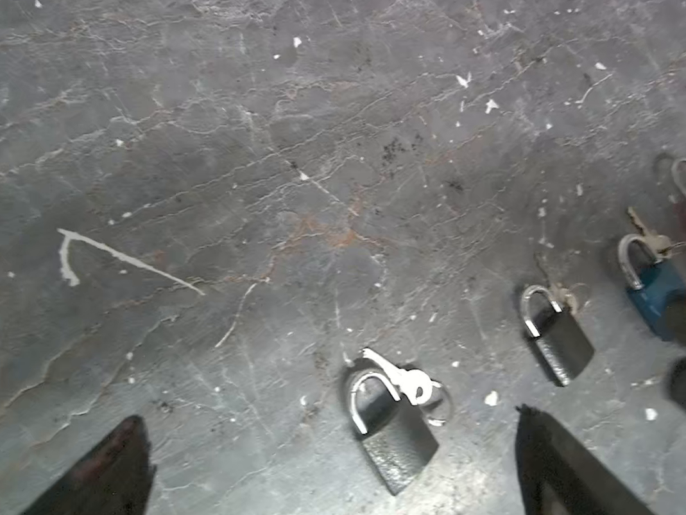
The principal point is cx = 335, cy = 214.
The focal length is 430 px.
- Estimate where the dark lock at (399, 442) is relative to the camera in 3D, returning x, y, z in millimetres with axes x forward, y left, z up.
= 206, -30, -108
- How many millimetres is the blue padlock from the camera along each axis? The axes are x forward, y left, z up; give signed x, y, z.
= 273, -200, -53
